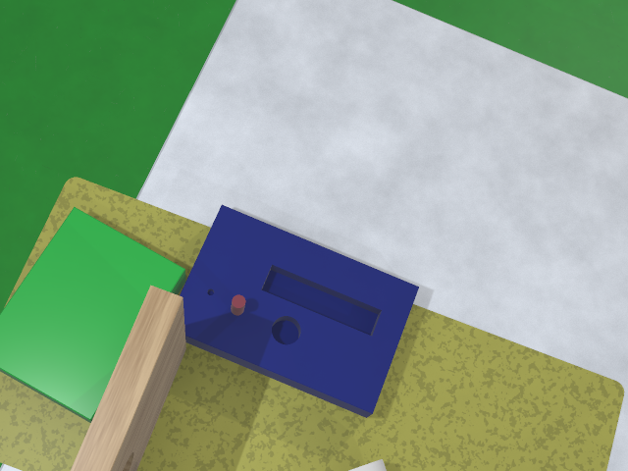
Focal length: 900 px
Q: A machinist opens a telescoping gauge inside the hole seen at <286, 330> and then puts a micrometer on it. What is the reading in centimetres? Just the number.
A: 2.3
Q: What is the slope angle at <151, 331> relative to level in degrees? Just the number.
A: 0
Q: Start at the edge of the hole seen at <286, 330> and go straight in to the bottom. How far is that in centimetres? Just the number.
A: 1.5
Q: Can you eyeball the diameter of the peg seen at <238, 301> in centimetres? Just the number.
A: 1.0
